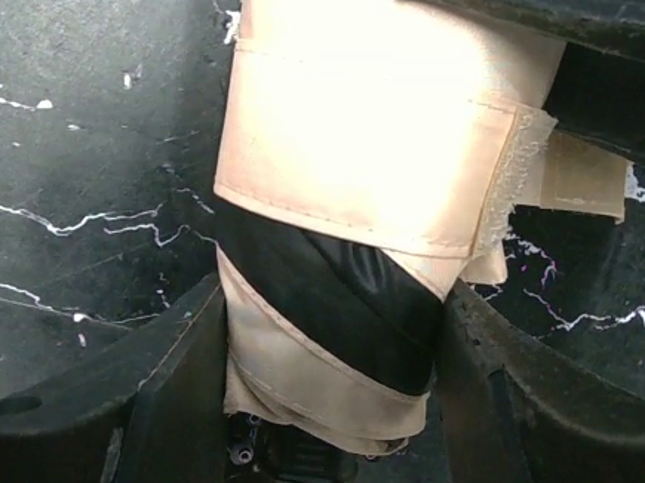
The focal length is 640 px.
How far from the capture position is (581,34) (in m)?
0.087

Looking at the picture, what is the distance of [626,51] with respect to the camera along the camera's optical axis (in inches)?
3.34

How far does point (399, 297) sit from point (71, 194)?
7.6 centimetres

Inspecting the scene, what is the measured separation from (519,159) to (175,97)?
0.076 metres

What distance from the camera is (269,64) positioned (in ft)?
0.372

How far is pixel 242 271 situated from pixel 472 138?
0.159 ft

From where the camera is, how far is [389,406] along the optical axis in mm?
123

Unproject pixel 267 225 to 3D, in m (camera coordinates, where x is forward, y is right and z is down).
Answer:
(0.117, -0.010, -0.003)

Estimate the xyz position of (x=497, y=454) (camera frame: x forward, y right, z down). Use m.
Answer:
(0.084, 0.023, 0.028)

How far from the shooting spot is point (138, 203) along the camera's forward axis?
0.146 m

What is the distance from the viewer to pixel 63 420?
65 mm

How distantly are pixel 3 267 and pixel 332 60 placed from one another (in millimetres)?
86

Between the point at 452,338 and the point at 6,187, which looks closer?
the point at 452,338

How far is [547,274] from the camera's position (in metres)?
0.179

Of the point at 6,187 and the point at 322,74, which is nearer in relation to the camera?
the point at 322,74

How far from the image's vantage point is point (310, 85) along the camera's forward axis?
0.363 ft

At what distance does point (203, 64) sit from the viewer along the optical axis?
0.143 m

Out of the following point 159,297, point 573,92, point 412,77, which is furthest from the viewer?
point 159,297

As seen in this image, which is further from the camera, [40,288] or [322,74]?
[40,288]

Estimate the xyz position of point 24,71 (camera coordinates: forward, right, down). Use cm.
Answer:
(13.4, -6.2, -3.6)

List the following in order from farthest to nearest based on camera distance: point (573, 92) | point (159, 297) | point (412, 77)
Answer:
point (159, 297) → point (573, 92) → point (412, 77)

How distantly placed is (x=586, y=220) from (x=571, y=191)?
2.0cm

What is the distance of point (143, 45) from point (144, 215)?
3.8 cm
